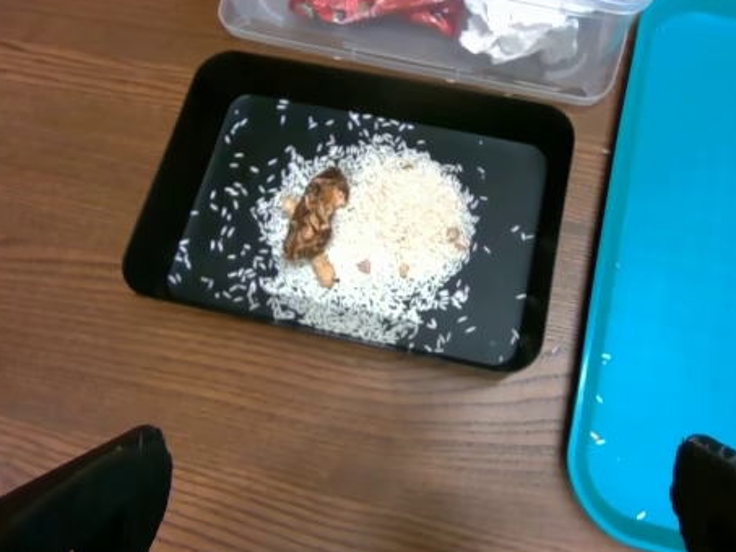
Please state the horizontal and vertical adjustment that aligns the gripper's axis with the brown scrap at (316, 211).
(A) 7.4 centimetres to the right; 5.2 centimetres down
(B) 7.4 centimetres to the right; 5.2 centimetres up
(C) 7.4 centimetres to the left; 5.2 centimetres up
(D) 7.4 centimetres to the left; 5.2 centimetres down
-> (D)
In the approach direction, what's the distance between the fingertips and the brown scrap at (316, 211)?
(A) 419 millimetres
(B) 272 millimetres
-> (B)
